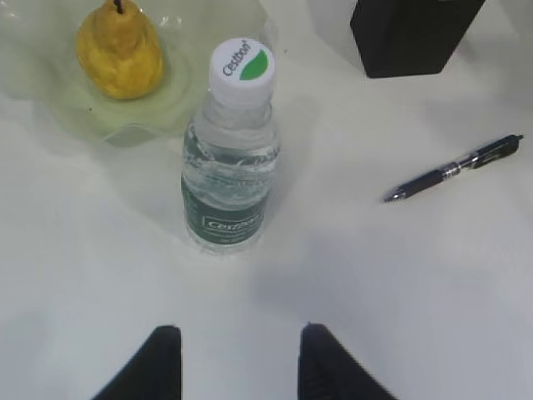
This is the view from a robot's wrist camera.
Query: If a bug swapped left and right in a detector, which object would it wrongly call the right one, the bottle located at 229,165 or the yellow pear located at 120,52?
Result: The yellow pear.
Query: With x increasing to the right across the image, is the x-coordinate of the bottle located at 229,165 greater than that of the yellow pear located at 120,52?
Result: Yes.
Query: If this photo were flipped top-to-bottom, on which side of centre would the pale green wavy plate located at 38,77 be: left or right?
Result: Left.
